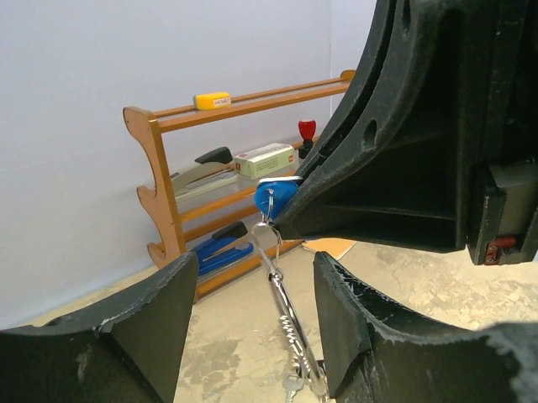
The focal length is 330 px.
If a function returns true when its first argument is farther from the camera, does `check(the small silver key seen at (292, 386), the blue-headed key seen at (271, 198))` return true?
Yes.
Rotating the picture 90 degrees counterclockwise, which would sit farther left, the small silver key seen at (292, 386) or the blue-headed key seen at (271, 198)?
The blue-headed key.
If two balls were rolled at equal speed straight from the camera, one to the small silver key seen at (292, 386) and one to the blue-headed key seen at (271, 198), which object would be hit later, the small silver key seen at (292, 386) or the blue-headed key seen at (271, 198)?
The small silver key.
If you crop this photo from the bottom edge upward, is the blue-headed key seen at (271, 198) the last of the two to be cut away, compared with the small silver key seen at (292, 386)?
Yes.
